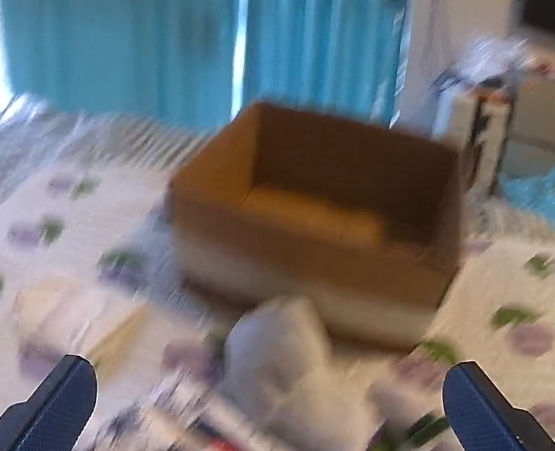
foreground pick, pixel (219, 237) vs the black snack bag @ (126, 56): black snack bag not visible
